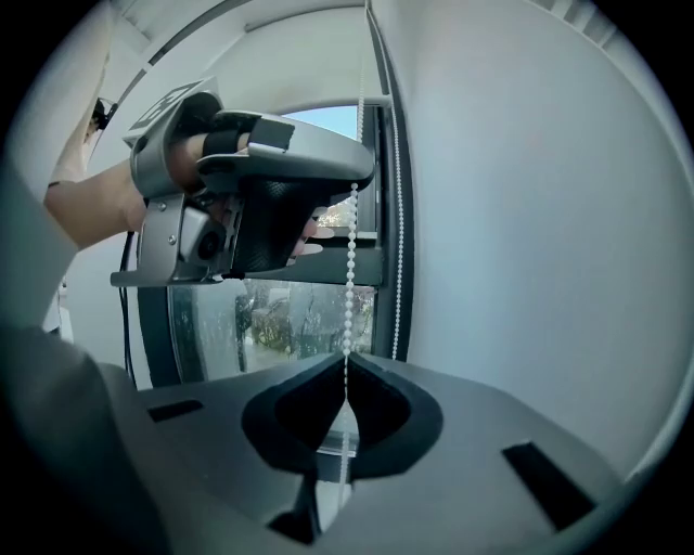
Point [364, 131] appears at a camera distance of 26cm.
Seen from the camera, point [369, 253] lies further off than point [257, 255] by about 14cm.
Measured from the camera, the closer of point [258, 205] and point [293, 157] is point [293, 157].
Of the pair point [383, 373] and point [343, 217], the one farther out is point [343, 217].
